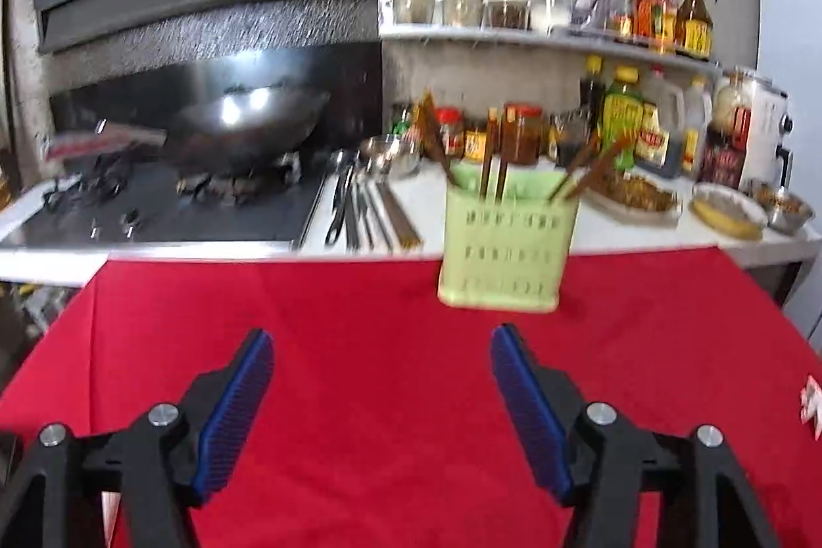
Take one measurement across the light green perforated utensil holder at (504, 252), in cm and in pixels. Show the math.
Real size ≈ 16.1 cm
Opposite edges: (502, 309), (515, 169)
Apparent size = sqrt((515 - 502)^2 + (309 - 169)^2) = 141 px
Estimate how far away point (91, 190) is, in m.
0.72
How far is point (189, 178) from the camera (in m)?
0.69
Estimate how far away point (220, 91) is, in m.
0.84
